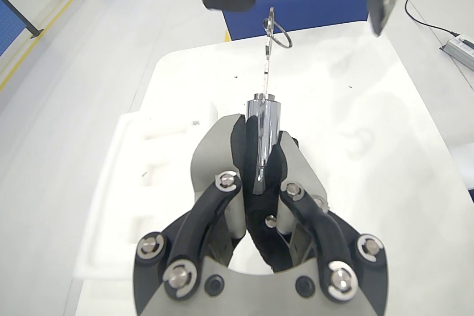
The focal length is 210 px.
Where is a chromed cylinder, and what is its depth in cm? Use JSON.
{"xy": [266, 111], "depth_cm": 11.4}
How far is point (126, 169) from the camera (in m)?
0.376
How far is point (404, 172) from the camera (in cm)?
32.5
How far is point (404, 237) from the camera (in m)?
0.280
